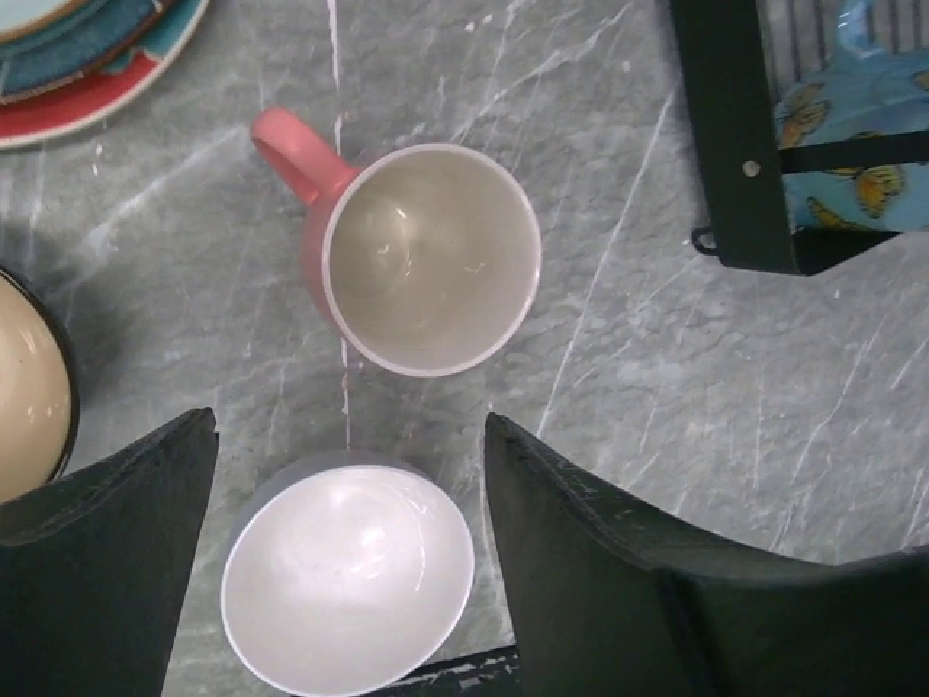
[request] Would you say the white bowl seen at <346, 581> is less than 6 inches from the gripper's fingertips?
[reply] no
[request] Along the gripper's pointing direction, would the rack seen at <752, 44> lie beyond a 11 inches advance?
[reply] no
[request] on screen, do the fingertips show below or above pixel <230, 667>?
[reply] above
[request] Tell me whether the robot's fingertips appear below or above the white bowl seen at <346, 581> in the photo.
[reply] above
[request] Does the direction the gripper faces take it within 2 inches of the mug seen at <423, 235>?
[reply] no
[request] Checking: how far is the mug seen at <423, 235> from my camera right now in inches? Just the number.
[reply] 12.3
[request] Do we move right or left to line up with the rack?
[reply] right
